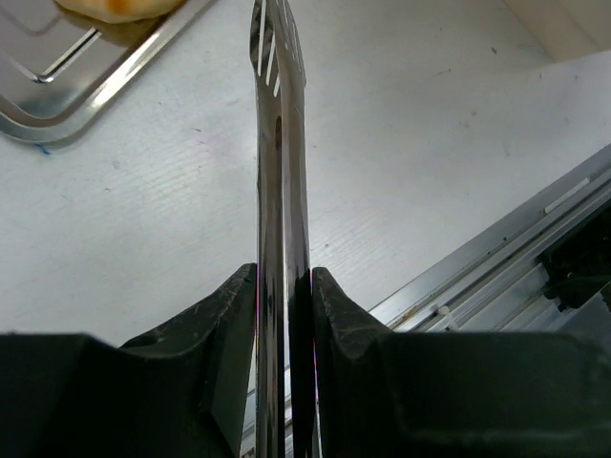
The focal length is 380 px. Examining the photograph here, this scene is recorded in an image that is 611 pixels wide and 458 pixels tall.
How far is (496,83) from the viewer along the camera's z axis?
0.379 m

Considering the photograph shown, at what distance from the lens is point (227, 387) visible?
0.089 meters

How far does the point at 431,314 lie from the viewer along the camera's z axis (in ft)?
1.149

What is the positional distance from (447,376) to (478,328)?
1.247ft

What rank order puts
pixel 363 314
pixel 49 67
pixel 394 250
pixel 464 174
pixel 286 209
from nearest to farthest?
pixel 363 314 → pixel 286 209 → pixel 49 67 → pixel 394 250 → pixel 464 174

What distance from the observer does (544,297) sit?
388 mm

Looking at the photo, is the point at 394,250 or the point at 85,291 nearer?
the point at 85,291

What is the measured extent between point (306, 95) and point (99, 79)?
161 mm

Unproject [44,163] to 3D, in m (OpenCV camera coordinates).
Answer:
(-0.180, -0.049, 0.262)

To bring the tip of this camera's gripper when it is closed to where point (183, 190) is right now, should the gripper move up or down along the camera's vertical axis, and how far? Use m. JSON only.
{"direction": "up", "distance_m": 0.049}

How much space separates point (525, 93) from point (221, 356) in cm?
43.6

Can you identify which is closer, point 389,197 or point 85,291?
point 85,291

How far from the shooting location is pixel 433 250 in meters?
0.351

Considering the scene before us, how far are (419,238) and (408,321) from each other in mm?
77

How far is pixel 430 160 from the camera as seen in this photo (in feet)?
1.158

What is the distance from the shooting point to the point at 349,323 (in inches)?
3.48

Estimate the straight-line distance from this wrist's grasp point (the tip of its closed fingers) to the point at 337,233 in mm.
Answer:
179

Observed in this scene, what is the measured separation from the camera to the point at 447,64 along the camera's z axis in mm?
363

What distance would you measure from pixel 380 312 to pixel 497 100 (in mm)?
247

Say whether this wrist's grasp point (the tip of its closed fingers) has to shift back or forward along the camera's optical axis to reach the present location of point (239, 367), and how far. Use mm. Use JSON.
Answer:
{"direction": "back", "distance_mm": 44}

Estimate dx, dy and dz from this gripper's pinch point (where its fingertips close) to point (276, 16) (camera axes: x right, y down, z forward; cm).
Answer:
(-0.4, -11.0, 1.1)

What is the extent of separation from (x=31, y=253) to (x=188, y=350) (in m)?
0.254

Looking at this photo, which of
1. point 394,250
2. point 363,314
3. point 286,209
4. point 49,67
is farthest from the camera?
point 394,250

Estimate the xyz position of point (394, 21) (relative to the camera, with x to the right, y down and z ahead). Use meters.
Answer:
(0.090, -0.198, 0.348)

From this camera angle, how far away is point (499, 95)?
1.245 ft

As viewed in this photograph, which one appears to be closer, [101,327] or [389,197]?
[101,327]

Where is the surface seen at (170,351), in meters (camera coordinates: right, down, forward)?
(-0.023, 0.021, 0.066)
